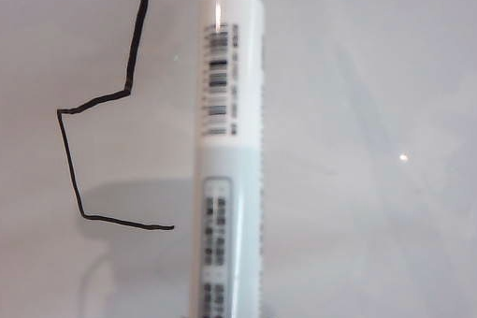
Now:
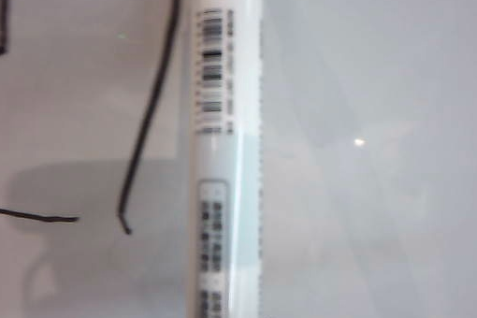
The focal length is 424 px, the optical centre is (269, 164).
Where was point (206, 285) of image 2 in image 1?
moved
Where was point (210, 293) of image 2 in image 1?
moved
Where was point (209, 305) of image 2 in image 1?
moved
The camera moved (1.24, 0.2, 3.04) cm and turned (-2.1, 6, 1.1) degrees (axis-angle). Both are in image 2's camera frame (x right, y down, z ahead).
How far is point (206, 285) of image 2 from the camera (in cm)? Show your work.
Match in image 1: it moved, so can't triangulate
Depth ≈ 7.9 cm
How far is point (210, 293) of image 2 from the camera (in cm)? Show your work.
Match in image 1: it moved, so can't triangulate
Depth ≈ 7.8 cm
